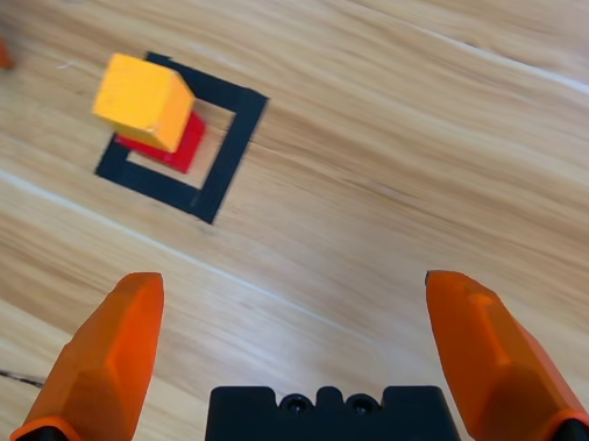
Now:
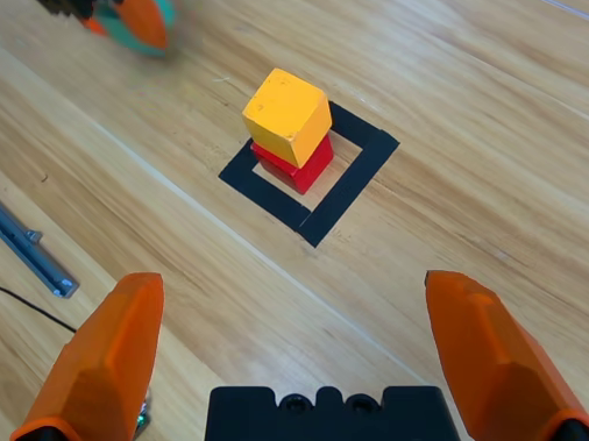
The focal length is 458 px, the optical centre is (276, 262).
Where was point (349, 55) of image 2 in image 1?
[196, 11]
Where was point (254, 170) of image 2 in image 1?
[129, 159]
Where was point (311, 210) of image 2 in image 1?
[198, 187]
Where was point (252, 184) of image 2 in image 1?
[131, 174]
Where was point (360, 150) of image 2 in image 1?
[231, 114]
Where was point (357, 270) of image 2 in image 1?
[258, 237]
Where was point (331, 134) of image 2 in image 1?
[197, 105]
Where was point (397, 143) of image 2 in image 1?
[266, 99]
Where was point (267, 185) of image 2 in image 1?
[146, 172]
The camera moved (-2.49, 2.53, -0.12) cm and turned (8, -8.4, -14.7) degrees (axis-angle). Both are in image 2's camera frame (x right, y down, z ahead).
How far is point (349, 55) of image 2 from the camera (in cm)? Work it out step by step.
Same point in image 1: (196, 11)
Lens distortion: small
With the camera's turn undone = (196, 11) rotated by (-8, 8.4, 14.7) degrees = (320, 86)
Disparity in y = 86 - 55 = 31 px
Pixels from centre = 86 - 262 = -176 px
Depth = (focal length × move down - pixels from centre × move ahead) / disparity = (458 × 2.53 - (-176) × (-0.12)) / 31 = (1158.74 - 21.12) / 31 = 1137.62 / 31 = 36.7 cm
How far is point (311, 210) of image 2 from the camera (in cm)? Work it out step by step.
Same point in image 1: (198, 187)
Lens distortion: small
With the camera's turn undone = (198, 187) rotated by (-8, 8.4, 14.7) degrees = (279, 243)
Disparity in y = 243 - 210 = 33 px
Pixels from centre = 243 - 262 = -19 px
Depth = (focal length × move down - pixels from centre × move ahead) / disparity = (458 × 2.53 - (-19) × (-0.12)) / 33 = (1158.74 - 2.28) / 33 = 1156.46 / 33 = 35.0 cm
